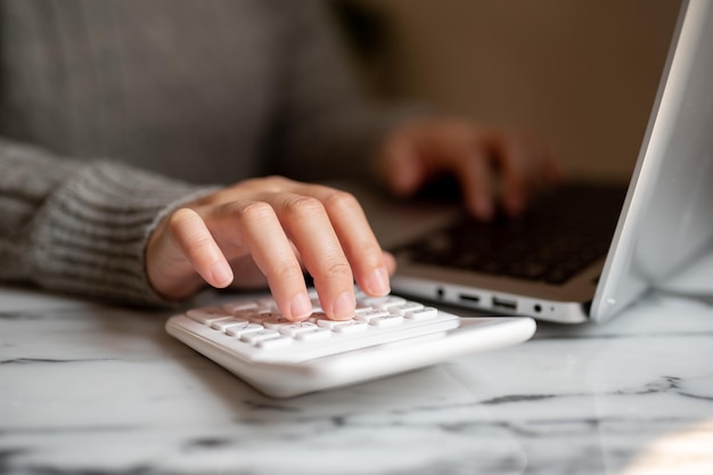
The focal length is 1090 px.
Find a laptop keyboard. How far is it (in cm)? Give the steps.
Pixel: (531, 237)
Endpoints: (396, 251), (617, 216)
Size in the image = sqrt((617 - 396)^2 + (251 - 216)^2) = 224 px
Actual size ≈ 11.6 cm
Depth = focal length * actual size / size in the image = 1090 * 11.6 / 224 = 56.4 cm
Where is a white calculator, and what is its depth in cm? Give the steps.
Pixel: (337, 341)
Endpoints: (177, 337), (532, 334)
Size in the image = sqrt((532 - 177)^2 + (337 - 334)^2) = 355 px
Actual size ≈ 12.2 cm
Depth = focal length * actual size / size in the image = 1090 * 12.2 / 355 = 37.5 cm
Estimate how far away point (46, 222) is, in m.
0.506
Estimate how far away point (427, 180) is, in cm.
74.0
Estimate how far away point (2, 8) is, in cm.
70.1
